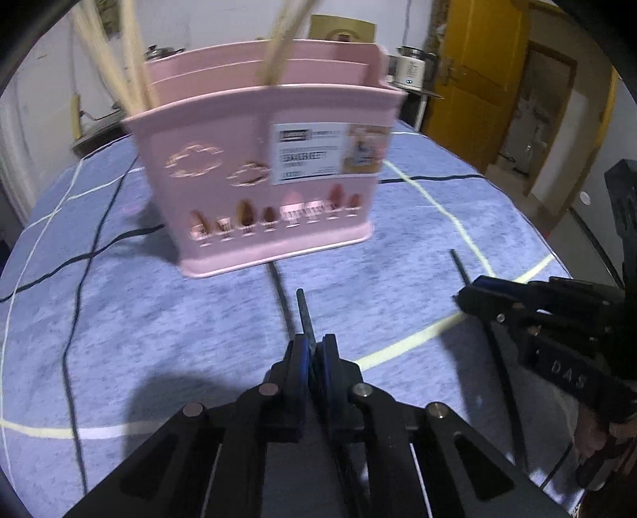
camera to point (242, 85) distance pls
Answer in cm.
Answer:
10.4 cm.
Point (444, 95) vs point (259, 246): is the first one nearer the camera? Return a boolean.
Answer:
False
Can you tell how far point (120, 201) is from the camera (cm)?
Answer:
19.8 cm.
